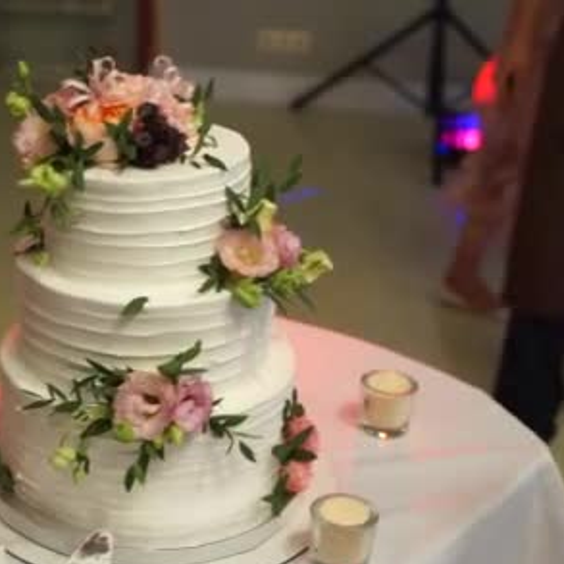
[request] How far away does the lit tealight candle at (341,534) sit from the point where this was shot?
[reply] I'd estimate 5.0 feet.
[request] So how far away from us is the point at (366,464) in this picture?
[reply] Roughly 5.6 feet.
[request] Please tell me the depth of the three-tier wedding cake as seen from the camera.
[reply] That's 5.0 feet.
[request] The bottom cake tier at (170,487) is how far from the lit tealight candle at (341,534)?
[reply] Straight line: 0.5 feet.
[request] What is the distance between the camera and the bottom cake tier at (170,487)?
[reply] 5.1 feet from the camera.
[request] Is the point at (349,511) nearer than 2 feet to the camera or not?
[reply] nope
